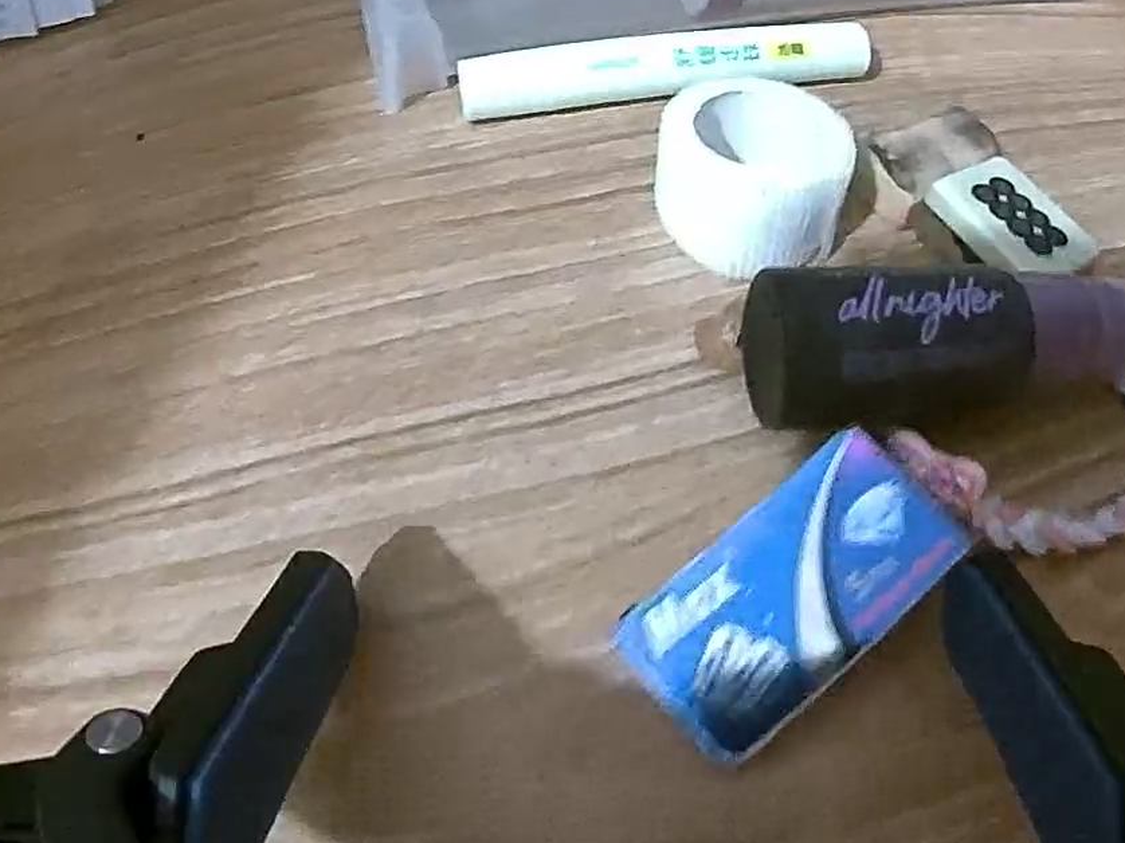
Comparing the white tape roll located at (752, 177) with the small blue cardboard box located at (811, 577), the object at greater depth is the white tape roll.
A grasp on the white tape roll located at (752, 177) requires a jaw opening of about 4 centimeters.
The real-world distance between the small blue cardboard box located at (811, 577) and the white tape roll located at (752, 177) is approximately 7 centimeters.
